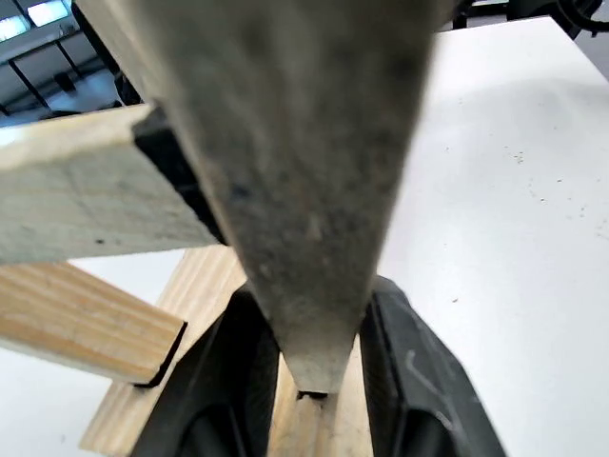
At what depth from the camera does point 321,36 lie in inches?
1.15

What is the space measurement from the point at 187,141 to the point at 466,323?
0.17 meters

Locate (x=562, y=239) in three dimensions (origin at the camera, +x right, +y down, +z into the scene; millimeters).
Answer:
(159, -8, 184)

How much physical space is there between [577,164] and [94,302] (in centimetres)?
33.3

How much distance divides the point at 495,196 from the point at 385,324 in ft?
0.67

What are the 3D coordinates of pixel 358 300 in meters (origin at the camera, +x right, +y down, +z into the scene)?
(0.009, 0.010, 0.060)

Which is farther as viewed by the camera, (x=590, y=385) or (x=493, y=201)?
(x=493, y=201)

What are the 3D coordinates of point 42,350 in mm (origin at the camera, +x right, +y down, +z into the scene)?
(-103, 38, 108)

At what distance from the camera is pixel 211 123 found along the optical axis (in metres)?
0.04

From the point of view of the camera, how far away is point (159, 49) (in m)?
0.03

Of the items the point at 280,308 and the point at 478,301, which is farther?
the point at 478,301

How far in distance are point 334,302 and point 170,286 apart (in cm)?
16.7

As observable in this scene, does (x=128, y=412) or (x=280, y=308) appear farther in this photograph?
(x=128, y=412)

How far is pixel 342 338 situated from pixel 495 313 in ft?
0.41

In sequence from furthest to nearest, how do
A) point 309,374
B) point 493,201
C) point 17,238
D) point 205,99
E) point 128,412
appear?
point 493,201
point 128,412
point 309,374
point 17,238
point 205,99

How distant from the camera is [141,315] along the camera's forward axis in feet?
0.47

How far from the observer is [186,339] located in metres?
0.17

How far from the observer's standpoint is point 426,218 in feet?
0.70

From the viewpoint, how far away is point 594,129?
0.831 ft

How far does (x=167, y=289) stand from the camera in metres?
0.19

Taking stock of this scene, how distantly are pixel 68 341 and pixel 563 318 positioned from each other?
23.3 centimetres

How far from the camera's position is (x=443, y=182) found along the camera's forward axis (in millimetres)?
235

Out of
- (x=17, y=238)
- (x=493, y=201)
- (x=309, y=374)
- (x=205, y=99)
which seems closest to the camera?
(x=205, y=99)
